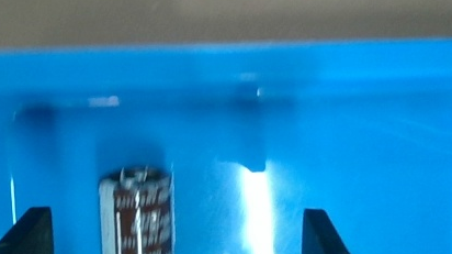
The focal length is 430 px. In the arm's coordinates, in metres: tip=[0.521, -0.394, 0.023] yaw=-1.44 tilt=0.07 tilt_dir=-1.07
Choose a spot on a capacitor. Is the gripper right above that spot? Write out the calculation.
Capacitor: pixel (133, 194)
Spot straight below the gripper: (177, 220)
Error right in the picture ≈ -0.016 m
Error up in the picture ≈ 0.015 m
Picture right, in the arm's axes = (cos(yaw), sin(yaw)) = (cos(-1.44), sin(-1.44)) = (0.130, -0.991)
Picture up, in the arm's axes = (-sin(yaw), cos(yaw)) = (0.991, 0.130)
Move = error right * picture right + error up * picture up = -0.016 * (0.130, -0.991) + 0.015 * (0.991, 0.130) = (0.013, 0.018) m
New position = tip + move = (0.521, -0.394) + (0.013, 0.018) = (0.534, -0.376) m
Length of the move = sqrt(0.013^2 + 0.018^2) = 0.022 m
Lined up (within 0.02 m)? 0.022 >= 0.02, so no
